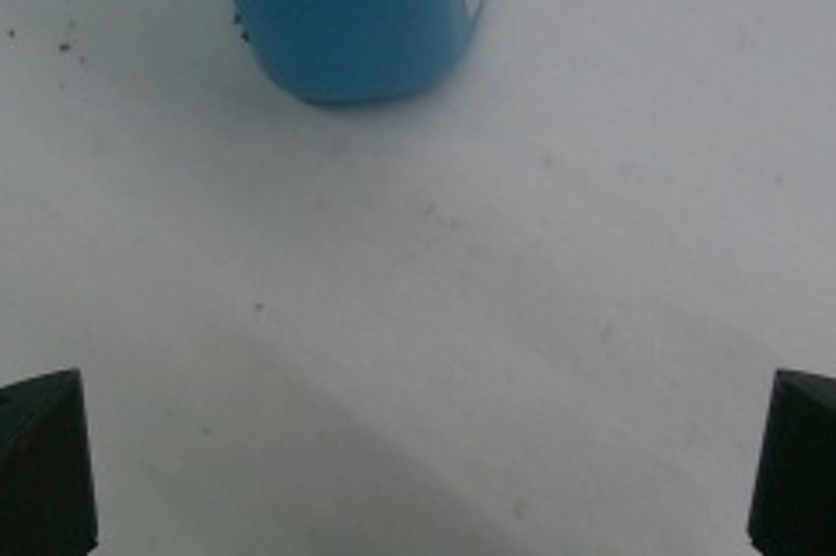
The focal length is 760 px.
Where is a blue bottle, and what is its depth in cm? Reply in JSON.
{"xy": [362, 8], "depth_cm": 11.6}
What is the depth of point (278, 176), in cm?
15.0
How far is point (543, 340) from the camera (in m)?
0.14
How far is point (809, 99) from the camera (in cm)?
13.8
